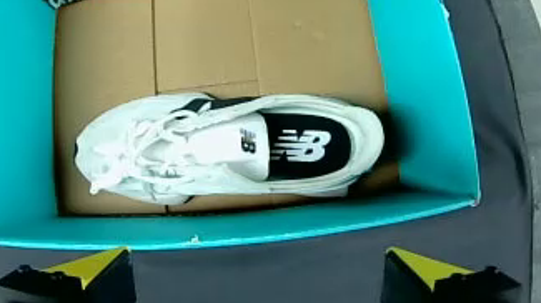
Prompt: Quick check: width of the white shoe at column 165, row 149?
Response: The width across the white shoe at column 165, row 149 works out to 8 centimeters.

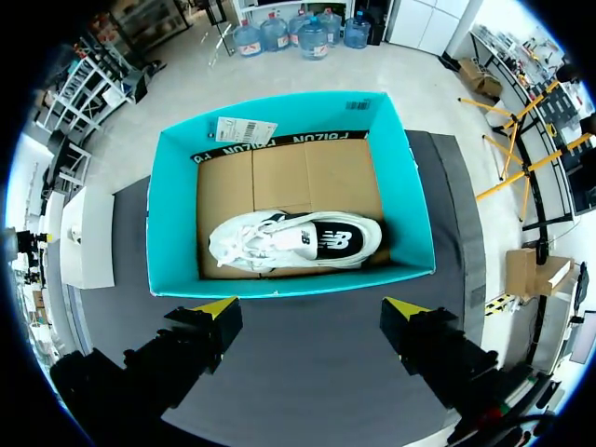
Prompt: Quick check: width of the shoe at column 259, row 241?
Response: The width across the shoe at column 259, row 241 works out to 8 centimeters.

